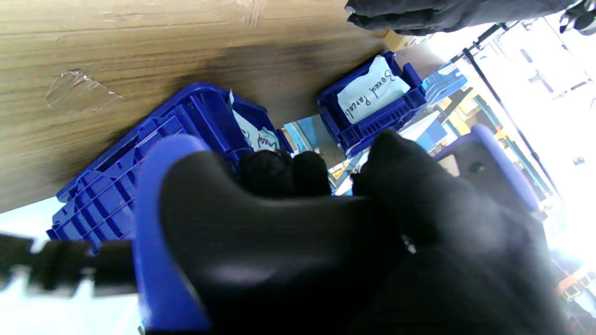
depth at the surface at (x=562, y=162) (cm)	114.8
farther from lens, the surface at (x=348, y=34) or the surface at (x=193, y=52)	surface at (x=348, y=34)
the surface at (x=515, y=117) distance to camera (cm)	115.0
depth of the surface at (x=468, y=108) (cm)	108.2
